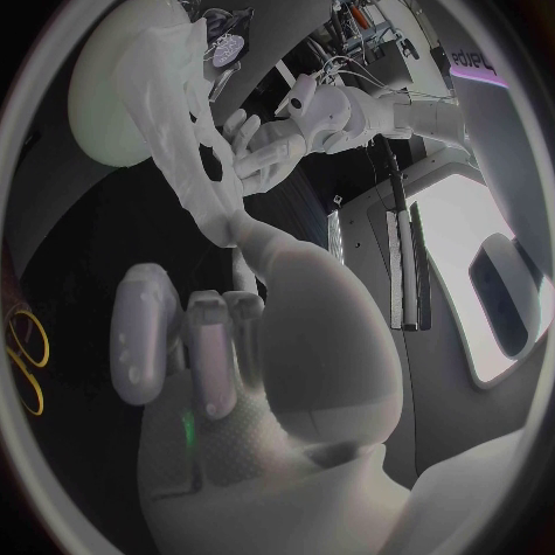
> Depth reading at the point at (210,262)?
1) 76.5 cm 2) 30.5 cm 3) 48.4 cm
1
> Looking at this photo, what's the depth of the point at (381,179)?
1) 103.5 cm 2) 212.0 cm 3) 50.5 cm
2
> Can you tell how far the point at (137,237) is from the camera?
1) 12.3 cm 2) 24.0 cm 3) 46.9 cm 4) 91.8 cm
3
